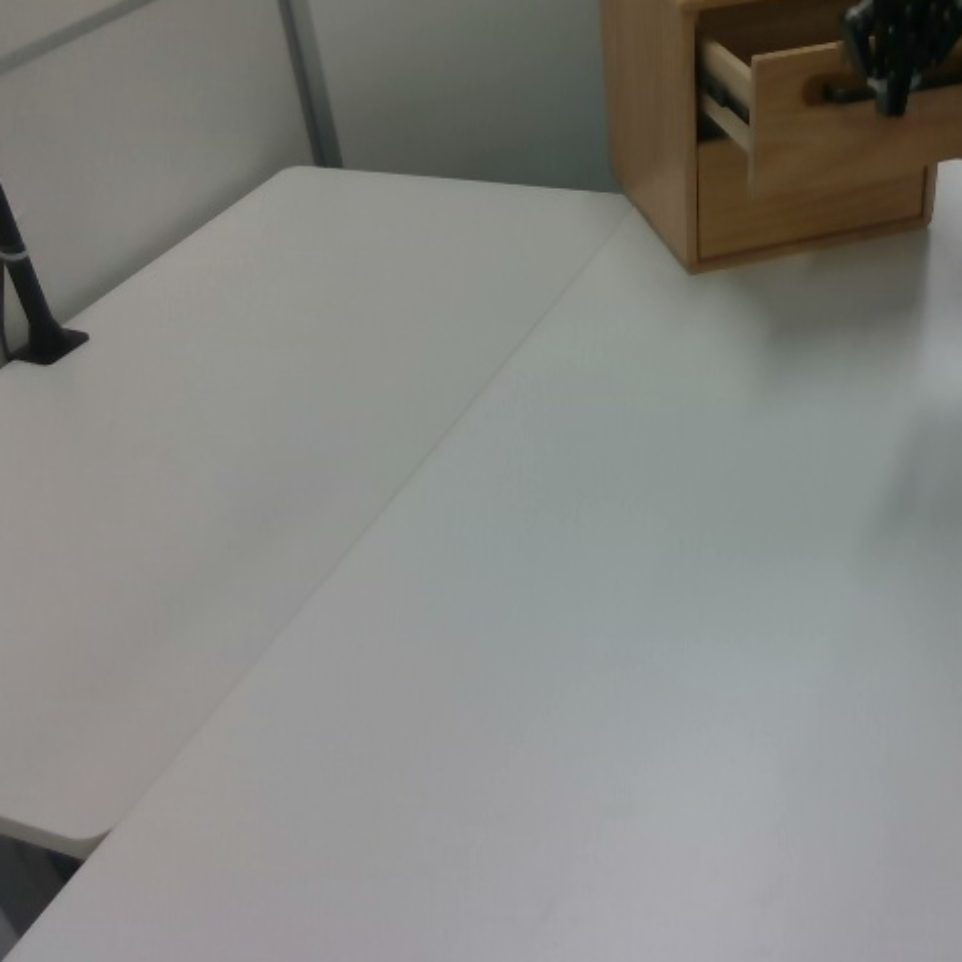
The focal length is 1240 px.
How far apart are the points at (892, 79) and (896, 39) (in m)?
0.04
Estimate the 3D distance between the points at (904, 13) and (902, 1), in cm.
1.1
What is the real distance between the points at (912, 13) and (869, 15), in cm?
3.7
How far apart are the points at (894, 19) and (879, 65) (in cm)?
4.1
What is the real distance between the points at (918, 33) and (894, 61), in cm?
3.1
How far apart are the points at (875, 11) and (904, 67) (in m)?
0.07
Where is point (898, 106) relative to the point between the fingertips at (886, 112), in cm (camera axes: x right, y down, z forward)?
0.9, -0.3, -1.0
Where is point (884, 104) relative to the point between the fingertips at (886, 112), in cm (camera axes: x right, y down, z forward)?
-0.5, -0.3, -1.6
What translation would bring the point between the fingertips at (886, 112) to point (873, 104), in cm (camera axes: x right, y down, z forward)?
-1.4, -0.4, -1.3
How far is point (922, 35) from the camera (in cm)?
109.7
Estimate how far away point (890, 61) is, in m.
1.11
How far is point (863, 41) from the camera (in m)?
1.08
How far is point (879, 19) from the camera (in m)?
1.08
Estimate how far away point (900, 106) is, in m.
1.14
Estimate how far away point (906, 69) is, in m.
1.12
